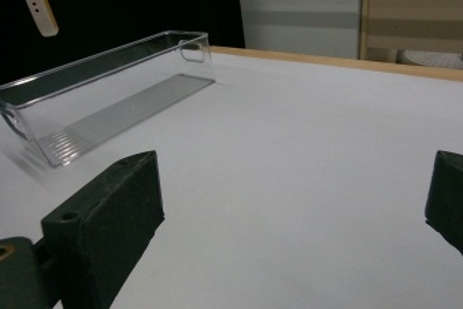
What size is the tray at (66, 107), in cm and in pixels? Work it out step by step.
Real size ≈ 25.8 cm
Opposite edges: (13, 131), (211, 66)
Size in pixels = √((211 - 13)² + (131 - 66)²) = 208 px
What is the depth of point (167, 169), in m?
0.289
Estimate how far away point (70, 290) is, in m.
0.062
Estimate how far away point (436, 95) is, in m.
0.344
